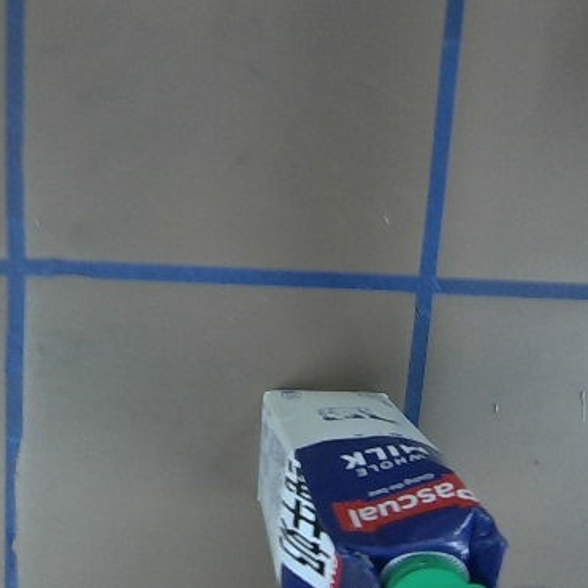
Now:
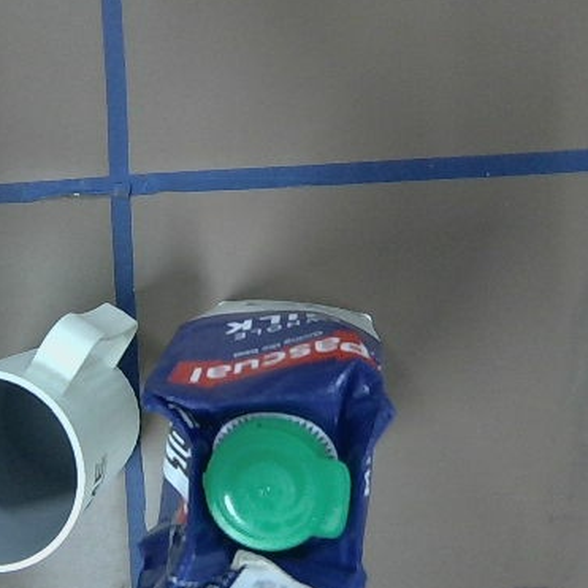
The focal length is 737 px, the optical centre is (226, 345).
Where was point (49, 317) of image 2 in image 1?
out of view
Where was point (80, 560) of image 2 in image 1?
out of view
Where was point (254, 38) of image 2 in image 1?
out of view
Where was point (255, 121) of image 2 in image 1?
out of view
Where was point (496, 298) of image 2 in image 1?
out of view
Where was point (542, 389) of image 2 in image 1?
out of view
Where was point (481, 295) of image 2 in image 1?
out of view
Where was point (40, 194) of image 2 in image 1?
out of view
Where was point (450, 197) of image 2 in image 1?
out of view
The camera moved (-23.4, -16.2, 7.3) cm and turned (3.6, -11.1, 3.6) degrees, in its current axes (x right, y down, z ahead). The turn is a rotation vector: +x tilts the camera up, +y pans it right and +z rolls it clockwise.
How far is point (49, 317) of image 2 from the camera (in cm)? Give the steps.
Match in image 1: out of view, so can't triangulate
Depth ≈ 37.7 cm
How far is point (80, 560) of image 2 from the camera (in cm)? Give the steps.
Match in image 1: out of view, so can't triangulate
Depth ≈ 39.6 cm
